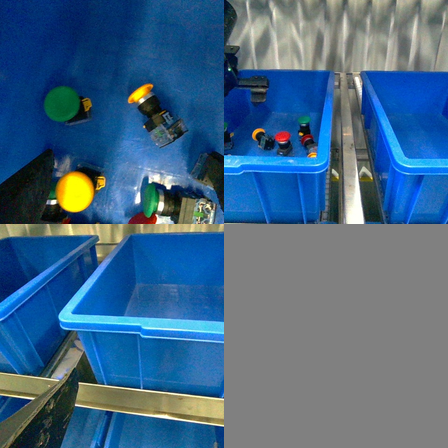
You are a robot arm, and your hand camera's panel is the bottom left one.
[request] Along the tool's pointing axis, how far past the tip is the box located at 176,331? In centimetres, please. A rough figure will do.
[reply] 11
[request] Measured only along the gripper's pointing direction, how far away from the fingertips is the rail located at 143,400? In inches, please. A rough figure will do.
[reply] 6
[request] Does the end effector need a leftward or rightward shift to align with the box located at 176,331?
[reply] right
